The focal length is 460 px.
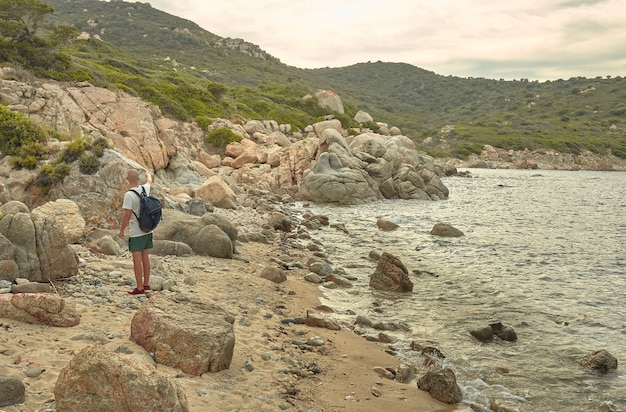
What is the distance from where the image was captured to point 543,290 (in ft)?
50.0

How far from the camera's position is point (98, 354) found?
529cm

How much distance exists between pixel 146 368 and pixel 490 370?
6.99 meters

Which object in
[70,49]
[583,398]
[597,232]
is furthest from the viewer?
[70,49]

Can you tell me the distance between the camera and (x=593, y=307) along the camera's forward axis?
44.4 ft

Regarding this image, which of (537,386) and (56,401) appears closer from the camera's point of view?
(56,401)

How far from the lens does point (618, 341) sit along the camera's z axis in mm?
11016

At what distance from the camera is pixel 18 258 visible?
30.0ft

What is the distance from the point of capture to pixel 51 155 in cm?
1684

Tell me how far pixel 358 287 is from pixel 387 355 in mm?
5410

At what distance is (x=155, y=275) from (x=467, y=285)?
1029cm

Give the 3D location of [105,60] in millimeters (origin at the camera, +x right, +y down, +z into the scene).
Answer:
(-29770, -20875, 65625)

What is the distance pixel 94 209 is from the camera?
52.3 feet

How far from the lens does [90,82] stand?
35.6m

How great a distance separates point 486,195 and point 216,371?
44.5 metres

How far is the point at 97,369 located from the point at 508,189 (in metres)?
55.3

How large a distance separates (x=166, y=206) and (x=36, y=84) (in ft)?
54.9

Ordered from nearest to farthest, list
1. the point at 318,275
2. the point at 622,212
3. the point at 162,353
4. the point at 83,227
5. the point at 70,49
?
the point at 162,353 < the point at 83,227 < the point at 318,275 < the point at 622,212 < the point at 70,49

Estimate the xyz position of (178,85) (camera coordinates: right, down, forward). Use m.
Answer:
(-18.98, -17.01, 64.56)

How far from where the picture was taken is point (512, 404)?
8.04 metres

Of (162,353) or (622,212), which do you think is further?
(622,212)

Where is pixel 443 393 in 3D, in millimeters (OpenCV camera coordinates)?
(2307, 3314, 8086)

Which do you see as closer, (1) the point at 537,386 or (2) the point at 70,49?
(1) the point at 537,386
